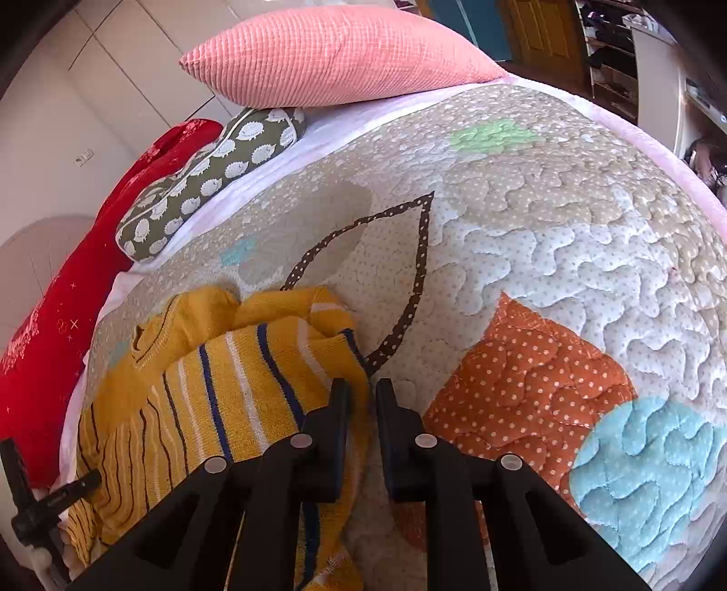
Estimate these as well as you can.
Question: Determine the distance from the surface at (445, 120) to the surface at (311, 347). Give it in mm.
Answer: 257

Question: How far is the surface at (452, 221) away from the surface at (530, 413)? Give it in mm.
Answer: 111

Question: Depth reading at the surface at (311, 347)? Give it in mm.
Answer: 130

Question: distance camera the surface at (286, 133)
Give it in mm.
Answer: 366

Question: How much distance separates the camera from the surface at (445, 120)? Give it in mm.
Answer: 224

